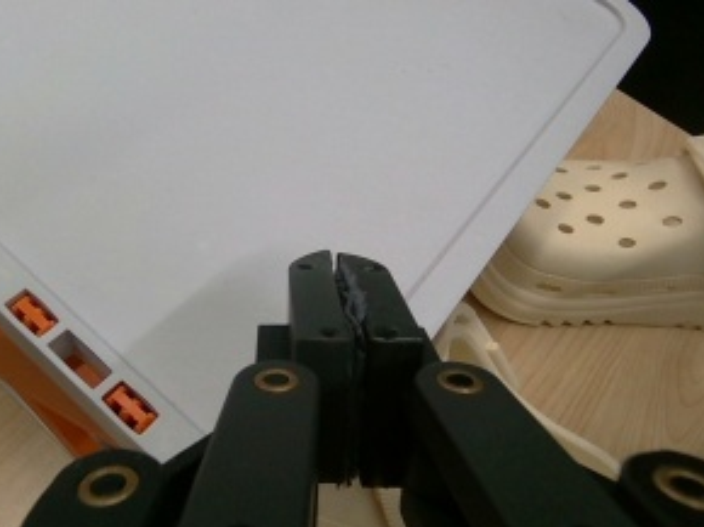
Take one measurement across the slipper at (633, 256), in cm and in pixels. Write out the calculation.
Real size ≈ 10.0 cm
Opposite edges: (633, 163), (633, 321)
Size in pixels = 321 - 163 = 158 px
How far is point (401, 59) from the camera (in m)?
0.164
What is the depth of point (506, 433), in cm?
6.2
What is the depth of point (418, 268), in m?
0.126
